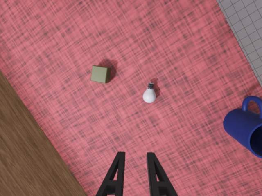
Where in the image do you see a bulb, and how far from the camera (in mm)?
(149, 93), 330 mm

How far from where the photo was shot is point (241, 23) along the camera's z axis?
3.328 ft

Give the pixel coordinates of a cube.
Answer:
(101, 74)

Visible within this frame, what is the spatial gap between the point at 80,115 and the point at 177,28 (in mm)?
311

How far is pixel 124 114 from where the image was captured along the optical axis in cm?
37.4

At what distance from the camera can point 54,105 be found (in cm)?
39.3

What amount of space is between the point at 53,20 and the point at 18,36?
102 mm

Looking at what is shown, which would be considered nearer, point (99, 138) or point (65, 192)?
point (99, 138)

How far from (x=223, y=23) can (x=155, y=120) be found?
25.6 cm

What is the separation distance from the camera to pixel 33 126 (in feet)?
2.092

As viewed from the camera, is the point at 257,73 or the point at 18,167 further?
the point at 257,73

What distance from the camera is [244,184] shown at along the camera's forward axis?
36.9 centimetres

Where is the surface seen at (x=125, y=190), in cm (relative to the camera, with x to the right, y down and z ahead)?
(-1.6, 25.4, 41.2)

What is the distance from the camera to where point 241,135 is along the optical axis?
0.280 meters

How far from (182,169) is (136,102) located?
20.9 cm

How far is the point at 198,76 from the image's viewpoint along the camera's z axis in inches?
13.28

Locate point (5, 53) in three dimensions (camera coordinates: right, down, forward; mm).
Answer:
(-322, -113, 384)

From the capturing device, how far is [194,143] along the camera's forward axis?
0.366m

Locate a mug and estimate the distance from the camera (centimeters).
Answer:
(245,126), 27.5 centimeters

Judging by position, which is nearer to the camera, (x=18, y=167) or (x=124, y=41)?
(x=124, y=41)
